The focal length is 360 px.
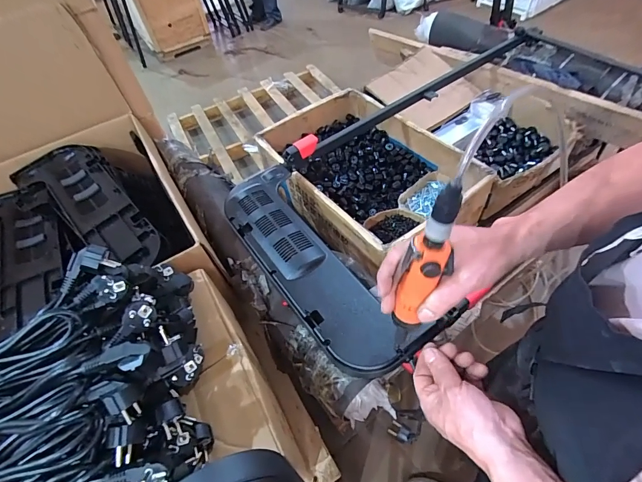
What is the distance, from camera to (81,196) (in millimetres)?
803

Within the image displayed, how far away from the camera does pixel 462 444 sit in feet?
1.280

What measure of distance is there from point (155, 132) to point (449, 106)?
84.4cm

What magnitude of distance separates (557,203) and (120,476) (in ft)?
1.814

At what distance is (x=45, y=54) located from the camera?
79.3 cm

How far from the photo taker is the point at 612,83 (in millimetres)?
923

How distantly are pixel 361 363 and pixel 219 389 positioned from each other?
20.5 centimetres

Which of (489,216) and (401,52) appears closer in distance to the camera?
(489,216)

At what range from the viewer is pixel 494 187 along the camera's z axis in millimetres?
846

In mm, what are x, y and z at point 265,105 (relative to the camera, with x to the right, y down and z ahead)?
(-410, -994, 2654)

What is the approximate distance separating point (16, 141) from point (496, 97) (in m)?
1.273

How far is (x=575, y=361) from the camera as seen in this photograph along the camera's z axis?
331 mm

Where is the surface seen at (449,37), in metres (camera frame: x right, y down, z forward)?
(0.436, -0.689, 1.222)

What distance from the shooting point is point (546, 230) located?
38.3 cm

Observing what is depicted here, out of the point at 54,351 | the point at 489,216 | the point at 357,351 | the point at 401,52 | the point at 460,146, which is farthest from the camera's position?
the point at 401,52

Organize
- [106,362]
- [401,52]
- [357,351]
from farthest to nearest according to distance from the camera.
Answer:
[401,52] → [357,351] → [106,362]

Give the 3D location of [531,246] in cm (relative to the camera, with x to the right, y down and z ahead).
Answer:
(22.6, 0.6, 38.7)

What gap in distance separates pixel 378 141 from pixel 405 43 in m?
0.475

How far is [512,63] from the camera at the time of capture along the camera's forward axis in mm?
1077

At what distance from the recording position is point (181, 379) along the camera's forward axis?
446 millimetres

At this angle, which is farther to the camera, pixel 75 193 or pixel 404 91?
pixel 404 91

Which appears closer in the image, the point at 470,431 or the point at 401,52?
the point at 470,431

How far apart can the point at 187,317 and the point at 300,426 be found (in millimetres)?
336
